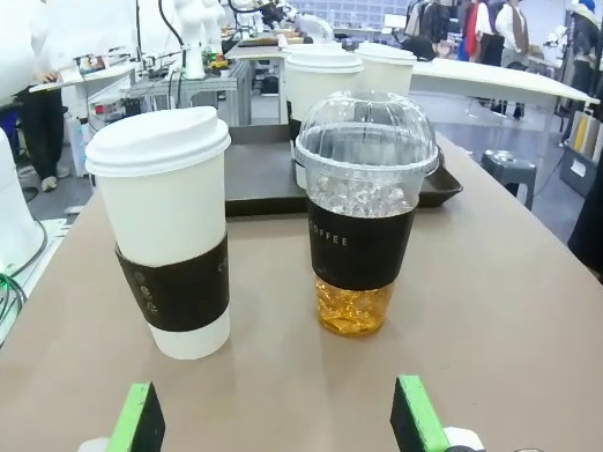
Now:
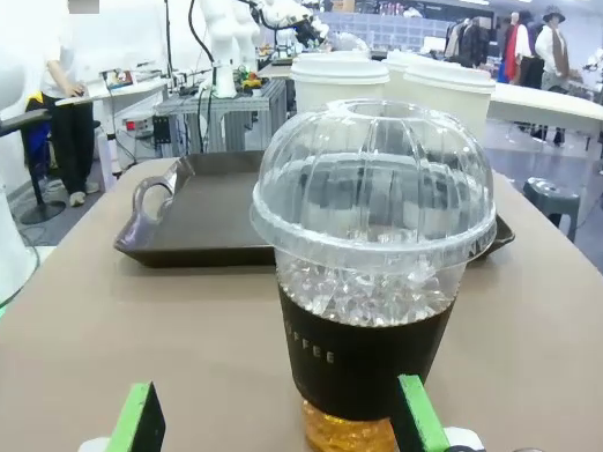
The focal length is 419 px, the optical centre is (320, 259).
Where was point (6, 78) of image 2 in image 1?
[20, 63]
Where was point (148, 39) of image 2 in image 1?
[118, 25]
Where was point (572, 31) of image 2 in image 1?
[533, 9]
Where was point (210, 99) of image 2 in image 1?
[180, 81]
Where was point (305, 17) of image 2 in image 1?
[271, 1]
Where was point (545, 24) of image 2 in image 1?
[506, 3]
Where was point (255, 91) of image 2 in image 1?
[223, 72]
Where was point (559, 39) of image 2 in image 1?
[519, 17]
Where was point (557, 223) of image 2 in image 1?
[514, 192]
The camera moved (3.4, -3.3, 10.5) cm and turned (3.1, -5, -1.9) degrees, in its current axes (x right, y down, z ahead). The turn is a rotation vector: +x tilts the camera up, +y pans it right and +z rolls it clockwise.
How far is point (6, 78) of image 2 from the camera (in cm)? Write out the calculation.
Match in image 1: (20, 63)
Lens distortion: too large to triangulate
Depth ≈ 44.5 cm
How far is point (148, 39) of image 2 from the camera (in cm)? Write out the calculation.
Match in image 1: (118, 25)
Lens distortion: too large to triangulate
Depth ≈ 196.4 cm
